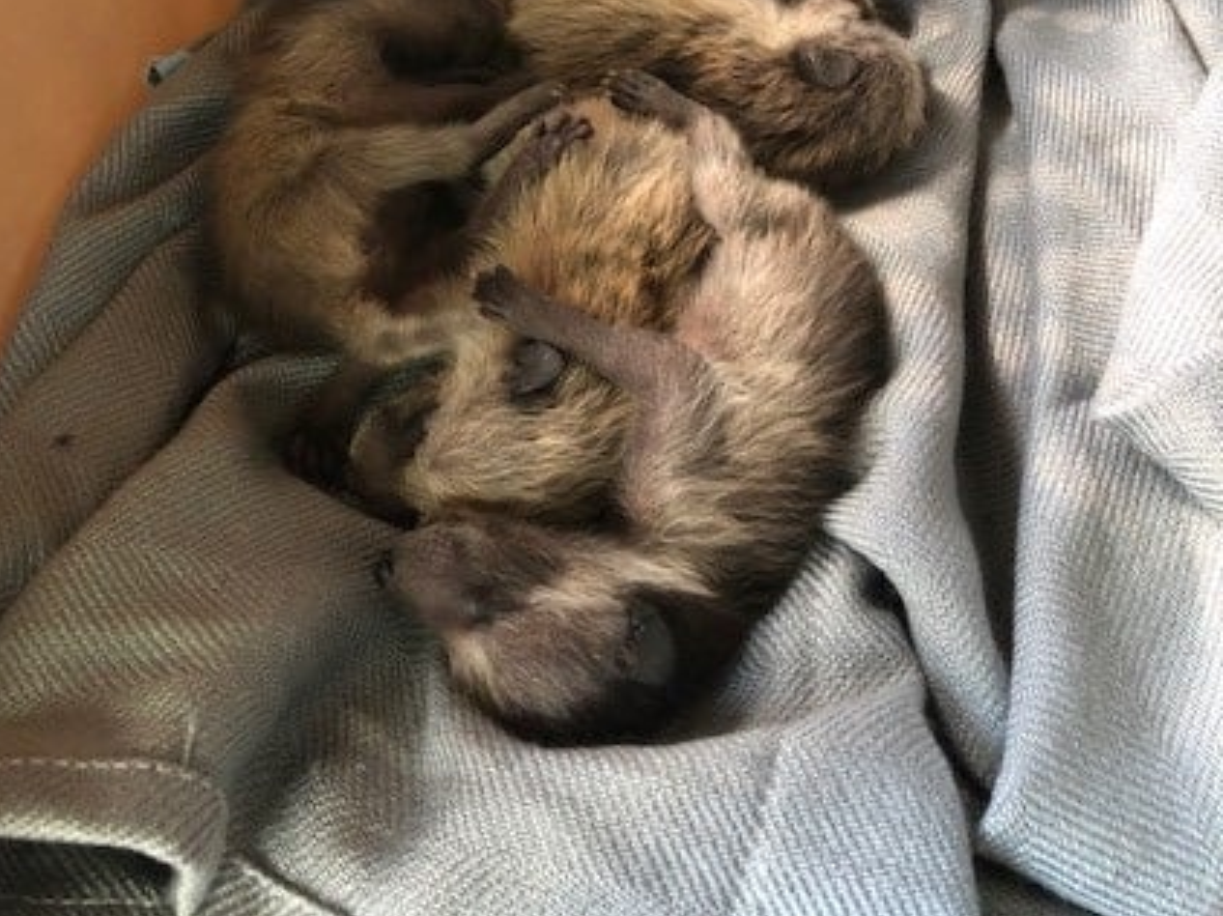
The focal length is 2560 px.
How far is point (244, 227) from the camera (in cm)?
61.5
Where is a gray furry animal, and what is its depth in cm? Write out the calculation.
Location: (679, 465)
Endpoints: (523, 731), (818, 198)
Span in pixels = √((818 − 523)² + (731 − 198)²) = 609 px
True span ≈ 13.6 cm
Distance = focal length × true span ÷ span in pixels = 2560 × 13.6 ÷ 609 = 57.2 cm
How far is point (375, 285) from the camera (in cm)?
61.9
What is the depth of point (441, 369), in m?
0.620
